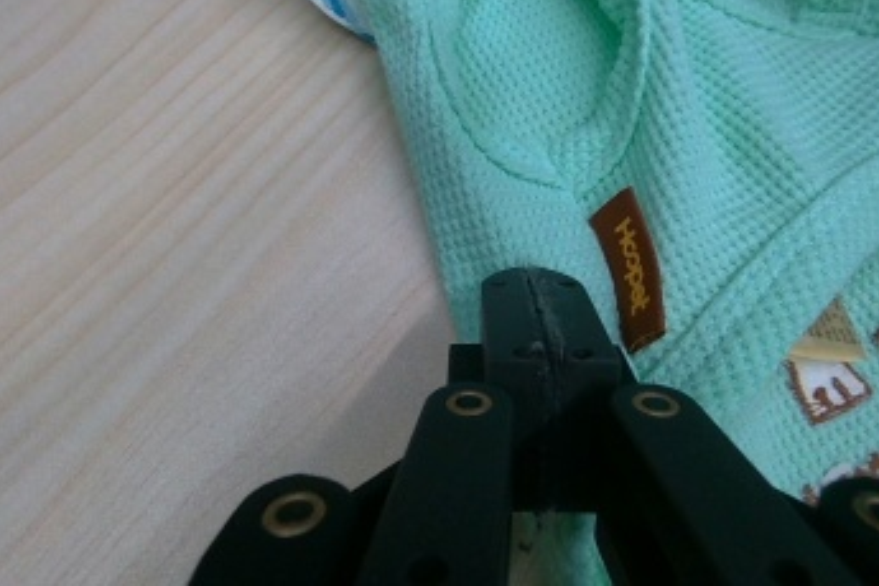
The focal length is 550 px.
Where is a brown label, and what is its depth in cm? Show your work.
Location: (628, 266)
Edge pixels: (612, 198), (651, 343)
Span in the image = sqrt((651 - 612)**2 + (343 - 198)**2) = 150 px
Actual span ~ 2.7 cm
Distance = focal length * actual span / span in the image = 550 * 2.7 / 150 = 9.9 cm
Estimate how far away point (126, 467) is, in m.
0.102
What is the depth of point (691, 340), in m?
0.088
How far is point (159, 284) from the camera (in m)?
0.114
